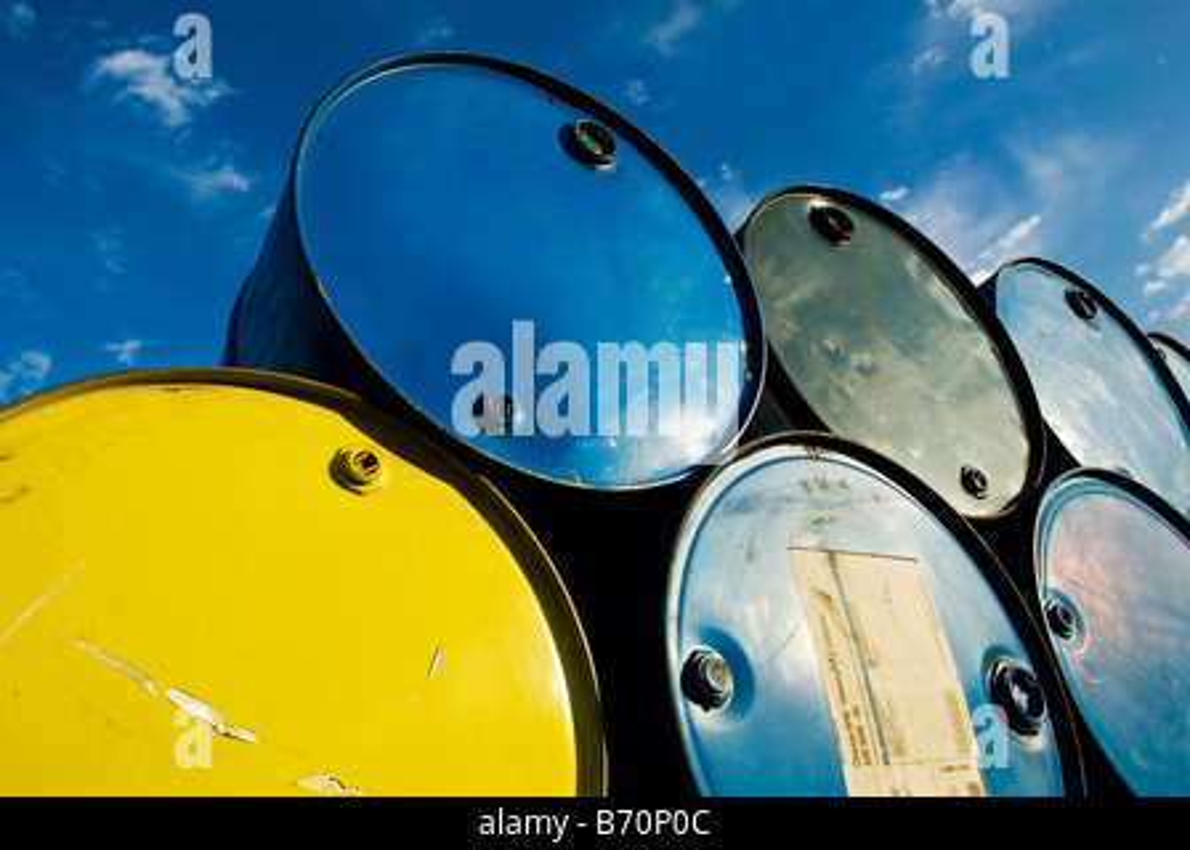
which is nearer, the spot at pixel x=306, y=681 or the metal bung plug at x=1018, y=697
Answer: The spot at pixel x=306, y=681.
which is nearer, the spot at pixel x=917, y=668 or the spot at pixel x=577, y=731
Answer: The spot at pixel x=577, y=731.
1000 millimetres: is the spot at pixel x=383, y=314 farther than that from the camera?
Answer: No.
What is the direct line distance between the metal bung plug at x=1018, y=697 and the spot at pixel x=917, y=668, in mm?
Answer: 134 millimetres.
